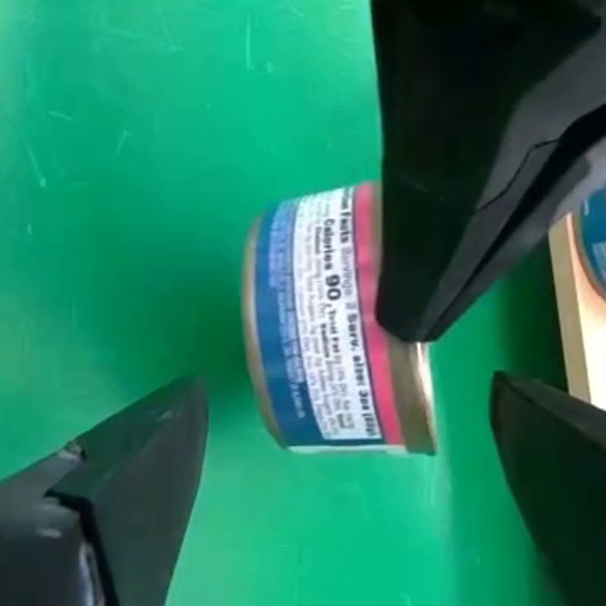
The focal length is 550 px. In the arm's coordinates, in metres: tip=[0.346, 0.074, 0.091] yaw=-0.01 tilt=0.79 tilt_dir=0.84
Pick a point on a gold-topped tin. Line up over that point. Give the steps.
Gold-topped tin: pixel (330, 320)
Where the gripper would land: (269, 399)
Offset right in the image ≈ 0.007 m
Offset up in the image ≈ 0.019 m
Image right, in the arm's axes = (cos(yaw), sin(yaw)) = (cos(-0.01), sin(-0.01)) = (1.000, -0.010)
Image up, in the arm's axes = (-sin(yaw), cos(yaw)) = (0.010, 1.000)
Move = offset right * image right + offset up * image up = 0.007 * (1.000, -0.010) + 0.019 * (0.010, 1.000) = (0.007, 0.019) m
Goal = tip + move = (0.346, 0.074) + (0.007, 0.019) = (0.353, 0.093) m
Length of the move = sqrt(0.007^2 + 0.019^2) = 0.02025 m
Lined up already (within 0.02 m)? 0.02025 >= 0.02, so no
